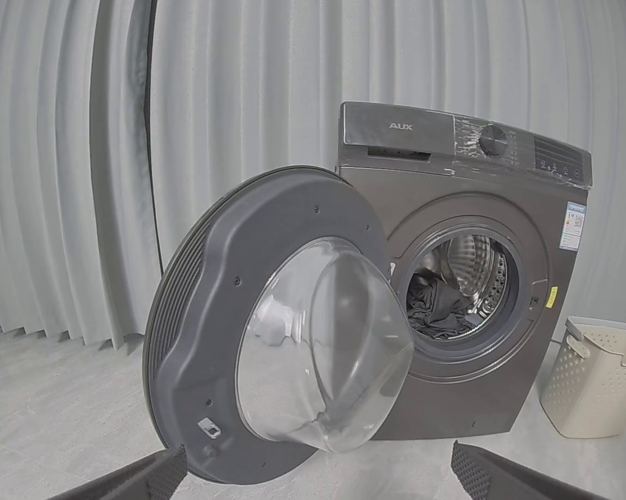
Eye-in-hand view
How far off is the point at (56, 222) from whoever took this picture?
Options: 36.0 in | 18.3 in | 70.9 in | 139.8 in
36.0 in
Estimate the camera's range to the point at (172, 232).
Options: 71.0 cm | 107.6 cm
107.6 cm
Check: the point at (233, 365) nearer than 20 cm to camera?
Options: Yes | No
No
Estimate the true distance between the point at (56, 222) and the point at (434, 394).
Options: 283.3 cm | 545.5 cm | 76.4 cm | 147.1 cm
147.1 cm
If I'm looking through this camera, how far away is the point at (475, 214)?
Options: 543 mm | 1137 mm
543 mm
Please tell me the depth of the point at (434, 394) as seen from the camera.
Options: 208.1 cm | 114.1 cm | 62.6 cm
62.6 cm
